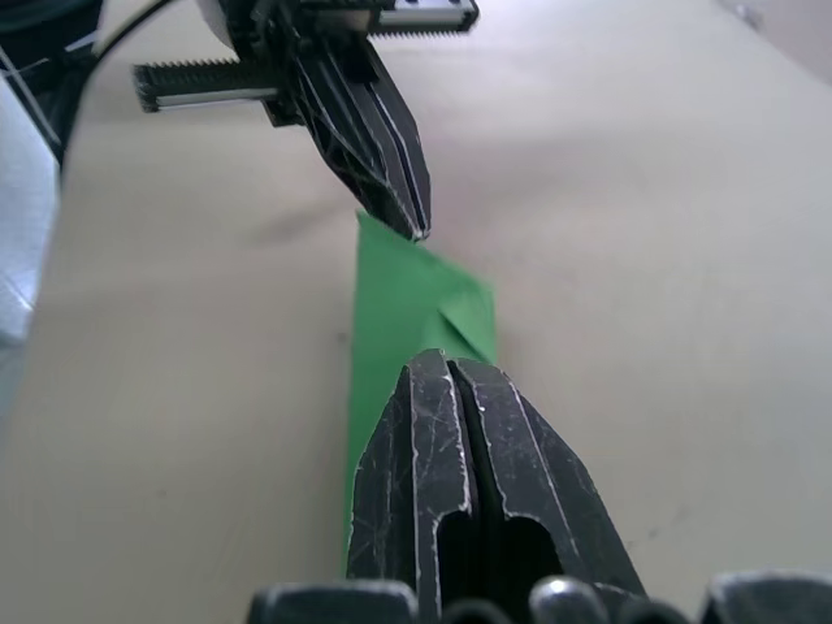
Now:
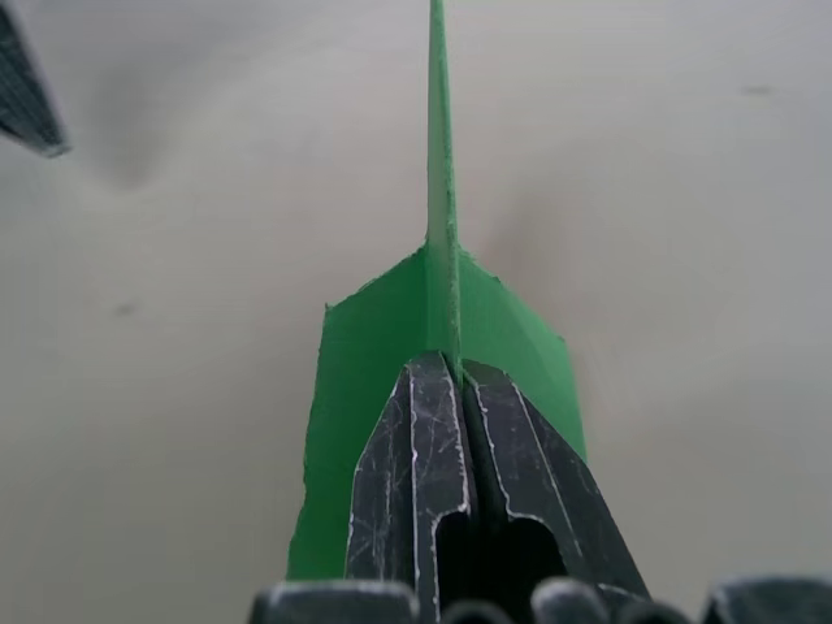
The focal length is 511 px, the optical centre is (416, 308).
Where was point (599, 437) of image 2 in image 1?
[741, 564]
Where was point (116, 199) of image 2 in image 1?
[316, 250]
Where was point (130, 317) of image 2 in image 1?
[307, 345]
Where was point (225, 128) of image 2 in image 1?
hidden
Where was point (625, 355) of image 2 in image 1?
[767, 492]
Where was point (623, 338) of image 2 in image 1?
[765, 476]
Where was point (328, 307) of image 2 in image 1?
hidden
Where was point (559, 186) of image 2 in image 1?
[707, 331]
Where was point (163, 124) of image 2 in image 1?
hidden
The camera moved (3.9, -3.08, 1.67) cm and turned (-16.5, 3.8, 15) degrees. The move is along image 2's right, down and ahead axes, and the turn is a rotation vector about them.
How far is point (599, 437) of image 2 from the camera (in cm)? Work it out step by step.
In image 1: (741, 564)
Lens distortion: small
With the camera's turn undone = (741, 564) rotated by (16.5, -3.8, -15) degrees = (706, 319)
Disparity in y = 319 − 437 = -118 px
Pixels from centre = 319 − 308 = 11 px
Depth = (focal length × move down − pixels from centre × move ahead) / disparity = (511 × (-3.08) − 11 × 1.67) / (-118) = (-1573.88 − 18.37) / (-118) = -1592.25 / (-118) = 13.5 cm
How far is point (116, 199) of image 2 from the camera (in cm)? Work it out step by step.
In image 1: (316, 250)
Lens distortion: small
With the camera's turn undone = (316, 250) rotated by (16.5, -3.8, -15) degrees = (239, 127)
Disparity in x = 239 − 116 = 123 px
Pixels from centre = 239 − 416 = -177 px
Depth = (focal length × move right − pixels from centre × move ahead) / disparity = (511 × 3.9 − (-177) × 1.67) / 123 = (1992.9 − (-295.59)) / 123 = 2288.49 / 123 = 18.6 cm
